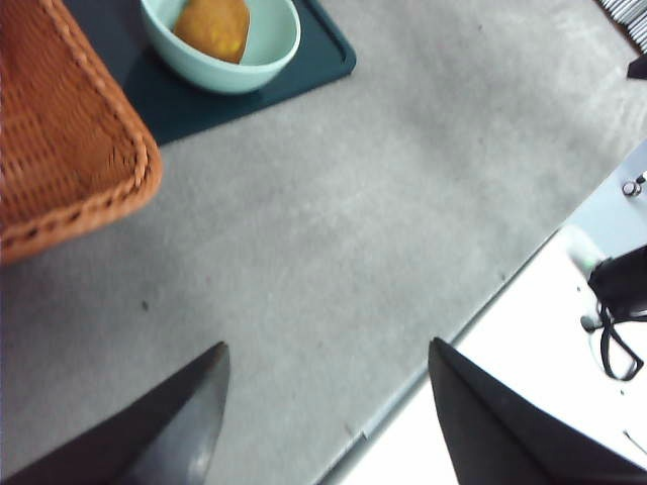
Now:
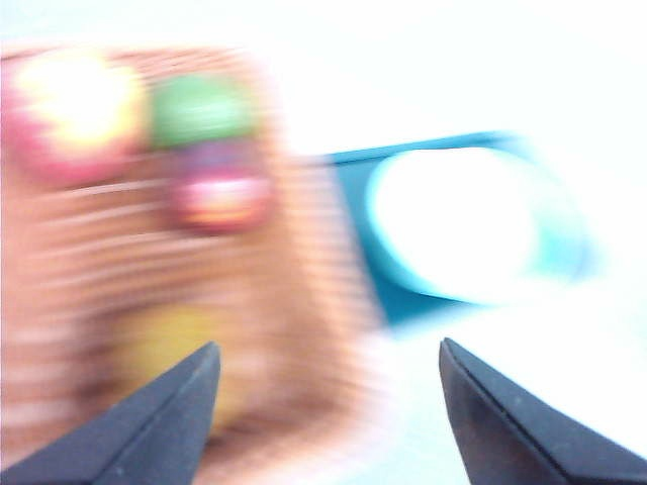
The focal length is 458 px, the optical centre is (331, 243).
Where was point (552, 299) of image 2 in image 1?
[333, 100]
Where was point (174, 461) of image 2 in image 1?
on the gripper
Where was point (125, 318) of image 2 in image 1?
out of view
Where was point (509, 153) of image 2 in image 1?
out of view
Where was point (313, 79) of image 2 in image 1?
out of view
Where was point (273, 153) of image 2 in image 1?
out of view
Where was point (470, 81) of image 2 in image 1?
out of view
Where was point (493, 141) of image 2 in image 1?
out of view
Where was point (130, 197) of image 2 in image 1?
out of view
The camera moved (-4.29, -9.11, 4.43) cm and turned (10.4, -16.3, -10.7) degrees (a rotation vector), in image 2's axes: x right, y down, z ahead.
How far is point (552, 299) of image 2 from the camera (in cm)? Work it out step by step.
Same point in image 1: (333, 100)
Lens distortion: small
Corrected for the turn = (333, 100) rotated by (-10.4, 16.3, 10.7) degrees = (484, 198)
Parallax in y = 198 - 299 = -101 px
Pixels from centre = 198 - 243 = -45 px
Depth = (focal length * move down - pixels from centre * move ahead) / parallax = (458 * (-9.11) - (-45) * 4.43) / (-101) = (-4172.38 - (-199.35)) / (-101) = -3973.03 / (-101) = 39.3 cm
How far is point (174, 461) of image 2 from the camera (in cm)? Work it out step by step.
Same point in image 1: it moves with the camera, so can't triangulate
Depth by eye ≈ 9.5 cm
